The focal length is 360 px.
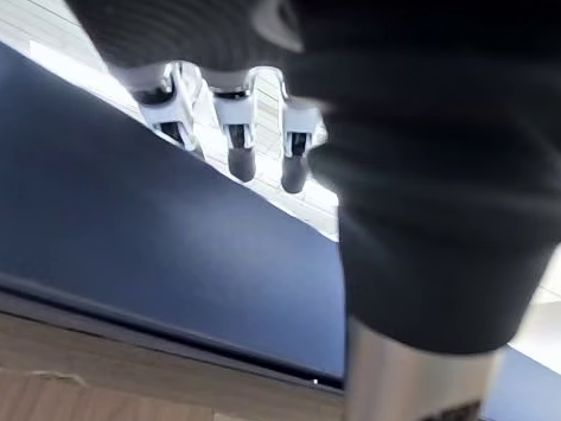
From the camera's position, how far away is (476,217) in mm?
49

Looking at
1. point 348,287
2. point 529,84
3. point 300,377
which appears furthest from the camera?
point 300,377

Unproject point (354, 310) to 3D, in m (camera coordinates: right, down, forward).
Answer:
(0.014, 0.019, 0.066)

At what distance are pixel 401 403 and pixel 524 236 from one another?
0.120 feet

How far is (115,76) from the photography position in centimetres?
10.3

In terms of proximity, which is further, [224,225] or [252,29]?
[224,225]

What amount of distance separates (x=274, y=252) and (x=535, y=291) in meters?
0.06

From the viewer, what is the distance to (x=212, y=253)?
0.08 metres

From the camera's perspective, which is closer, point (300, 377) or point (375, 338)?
point (375, 338)

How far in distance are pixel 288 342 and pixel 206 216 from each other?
3.9 centimetres

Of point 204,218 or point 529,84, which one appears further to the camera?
point 204,218

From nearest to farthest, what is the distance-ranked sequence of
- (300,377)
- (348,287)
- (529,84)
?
(529,84), (348,287), (300,377)

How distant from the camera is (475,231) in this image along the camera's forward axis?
0.05 meters

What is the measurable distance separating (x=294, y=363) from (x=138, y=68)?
0.09 metres

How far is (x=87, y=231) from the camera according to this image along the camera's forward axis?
6.2 cm

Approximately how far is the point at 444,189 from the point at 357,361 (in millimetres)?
38

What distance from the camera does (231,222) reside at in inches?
3.41

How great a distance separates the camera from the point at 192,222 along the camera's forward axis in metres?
0.08

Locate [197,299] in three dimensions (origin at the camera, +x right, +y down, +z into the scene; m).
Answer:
(-0.019, 0.020, 0.080)

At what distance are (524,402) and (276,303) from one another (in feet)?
0.48

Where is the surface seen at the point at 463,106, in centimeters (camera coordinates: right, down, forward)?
(2.3, -1.3, 4.7)

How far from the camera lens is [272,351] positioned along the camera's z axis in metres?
0.09

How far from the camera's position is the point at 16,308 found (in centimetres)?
6.5
